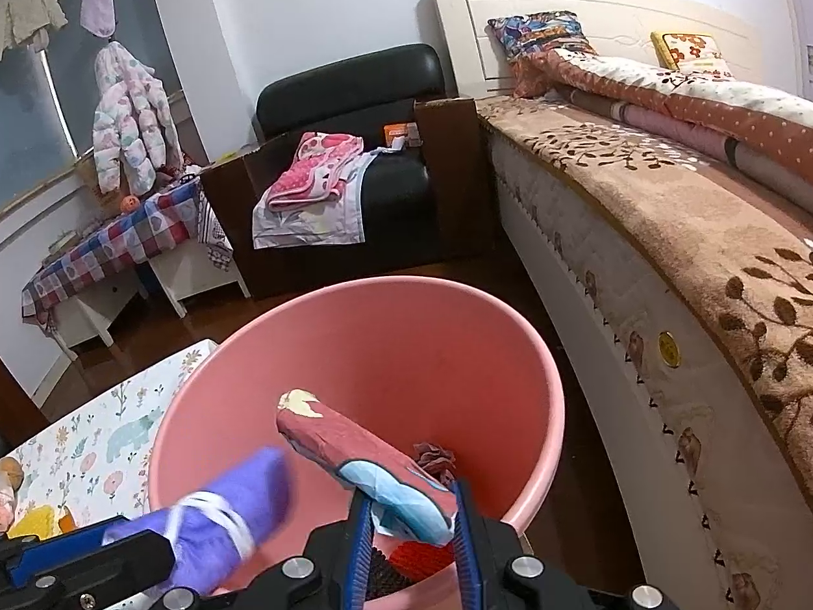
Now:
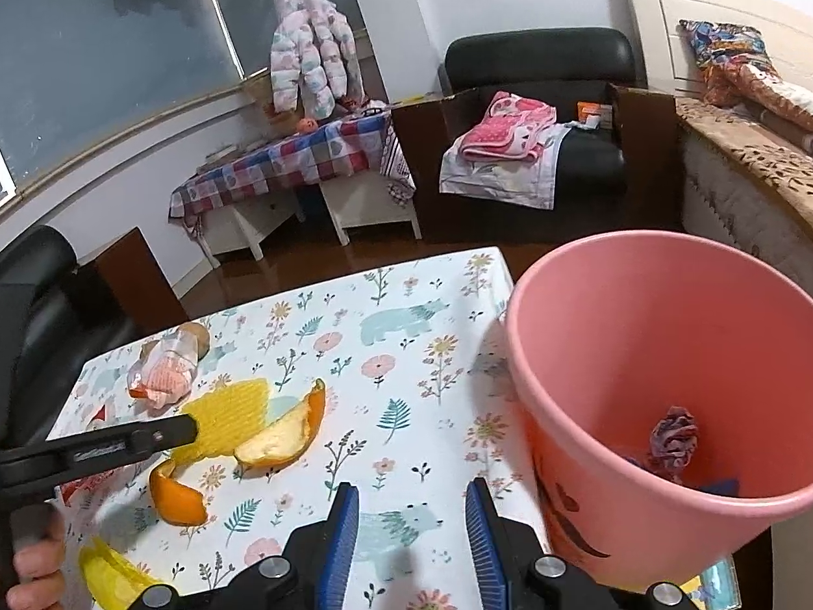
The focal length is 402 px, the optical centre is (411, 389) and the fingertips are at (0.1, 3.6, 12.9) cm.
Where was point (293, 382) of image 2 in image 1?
[67, 504]
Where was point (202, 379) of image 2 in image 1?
[20, 507]
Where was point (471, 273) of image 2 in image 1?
[182, 374]
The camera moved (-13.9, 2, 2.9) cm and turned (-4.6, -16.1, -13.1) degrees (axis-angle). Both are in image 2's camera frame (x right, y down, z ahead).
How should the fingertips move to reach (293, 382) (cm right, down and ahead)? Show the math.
Same point in image 1: (67, 504)
Lens distortion: too large to triangulate
Depth by eye ~ 28.0 cm
Right of the camera ~ -8.5 cm
Down from the camera ~ -0.5 cm
Offset = (right, down, depth) - fingertips = (-8.5, -0.5, 28.0) - (0.1, 3.6, 12.9) = (-8.6, -4.1, 15.1) cm
Between the fingers? no
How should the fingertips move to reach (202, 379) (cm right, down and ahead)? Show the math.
Same point in image 1: (20, 507)
Lens distortion: too large to triangulate
Depth by eye ~ 31.3 cm
Right of the camera ~ -18.0 cm
Down from the camera ~ -0.9 cm
Offset = (right, down, depth) - fingertips = (-18.0, -0.9, 31.3) - (0.1, 3.6, 12.9) = (-18.1, -4.5, 18.4) cm
Between the fingers? no
